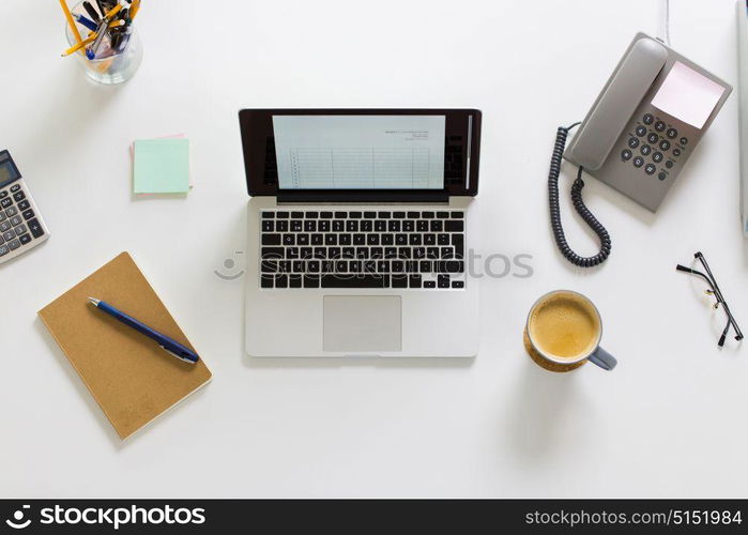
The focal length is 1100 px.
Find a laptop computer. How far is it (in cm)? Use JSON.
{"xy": [361, 231], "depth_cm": 145.0}
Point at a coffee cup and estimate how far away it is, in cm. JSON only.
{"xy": [565, 333], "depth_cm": 140.5}
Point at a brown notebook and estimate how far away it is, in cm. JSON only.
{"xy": [122, 347], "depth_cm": 145.6}
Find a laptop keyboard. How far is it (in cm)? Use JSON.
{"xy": [363, 250], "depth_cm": 144.9}
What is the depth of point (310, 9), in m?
1.505
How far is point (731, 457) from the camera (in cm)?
143.9
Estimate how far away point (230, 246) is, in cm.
147.2
